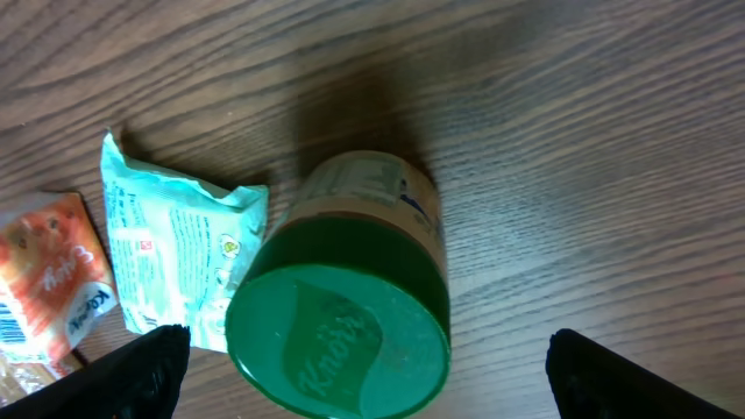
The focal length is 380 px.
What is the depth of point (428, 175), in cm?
16.6
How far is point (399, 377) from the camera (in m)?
0.108
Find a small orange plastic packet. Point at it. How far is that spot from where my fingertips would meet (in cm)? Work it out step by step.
Where the fingertips would meet: at (368, 346), depth ~ 9.5 cm
Small orange plastic packet: at (58, 290), depth ~ 18.7 cm
Forward = object depth - fingertip depth = 18.7 - 9.5 = 9.2 cm
Right of the fingertips ~ -15.5 cm
Down from the fingertips ~ 0.6 cm
Straight-line distance = sqrt(forward**2 + right**2 + down**2) = sqrt(9.2**2 + (-15.5)**2 + 0.6**2) = 18.0 cm
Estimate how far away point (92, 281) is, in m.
0.209
